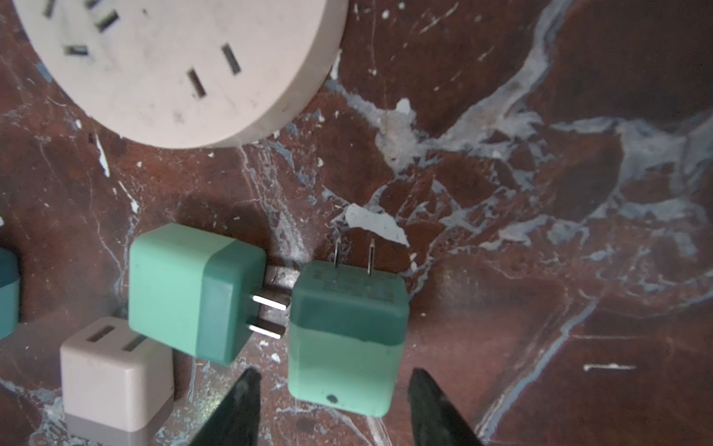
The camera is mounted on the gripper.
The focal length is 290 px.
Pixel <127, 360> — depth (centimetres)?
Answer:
Estimated at 12.0 centimetres.
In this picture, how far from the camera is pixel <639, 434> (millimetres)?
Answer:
Its depth is about 133 millimetres.
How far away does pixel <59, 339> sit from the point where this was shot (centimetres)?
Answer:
It's about 14.9 centimetres away.
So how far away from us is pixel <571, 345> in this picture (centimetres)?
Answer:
Its depth is about 12.5 centimetres.
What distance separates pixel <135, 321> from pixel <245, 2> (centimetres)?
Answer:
Straight line: 11.5 centimetres.
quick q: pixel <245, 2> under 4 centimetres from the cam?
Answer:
No
